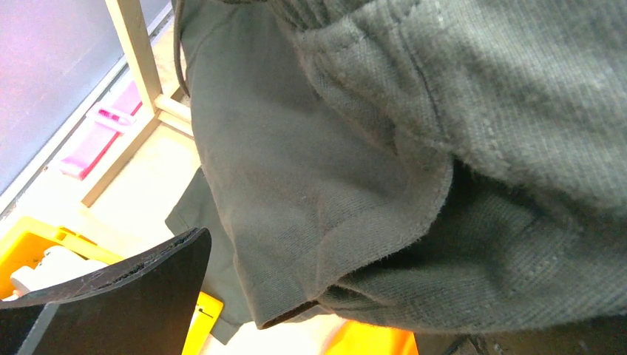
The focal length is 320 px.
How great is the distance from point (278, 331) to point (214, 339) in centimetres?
6.7

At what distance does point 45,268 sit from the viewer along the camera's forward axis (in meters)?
0.246

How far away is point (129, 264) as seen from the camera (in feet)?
0.313

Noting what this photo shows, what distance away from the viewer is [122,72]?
0.417 m

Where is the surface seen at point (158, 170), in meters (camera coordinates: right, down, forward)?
(-0.188, -0.012, 0.372)

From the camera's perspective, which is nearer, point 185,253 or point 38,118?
point 185,253

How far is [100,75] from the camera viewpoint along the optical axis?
409mm

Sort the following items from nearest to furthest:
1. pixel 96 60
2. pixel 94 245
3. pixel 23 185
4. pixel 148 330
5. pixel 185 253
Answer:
pixel 148 330 → pixel 185 253 → pixel 94 245 → pixel 23 185 → pixel 96 60

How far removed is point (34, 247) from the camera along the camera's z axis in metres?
0.262

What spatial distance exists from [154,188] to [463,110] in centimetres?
37.8

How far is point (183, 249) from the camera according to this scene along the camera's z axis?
0.118 metres

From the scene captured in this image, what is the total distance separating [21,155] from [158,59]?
191 mm

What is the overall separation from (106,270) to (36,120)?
1.236ft

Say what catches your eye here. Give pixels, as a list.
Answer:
- dark green garment (333, 148)

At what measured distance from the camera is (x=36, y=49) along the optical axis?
32.8 centimetres

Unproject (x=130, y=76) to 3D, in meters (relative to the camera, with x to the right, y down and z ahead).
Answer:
(-0.244, -0.135, 0.409)

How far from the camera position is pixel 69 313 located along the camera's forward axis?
0.211 ft

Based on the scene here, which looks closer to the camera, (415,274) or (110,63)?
(415,274)
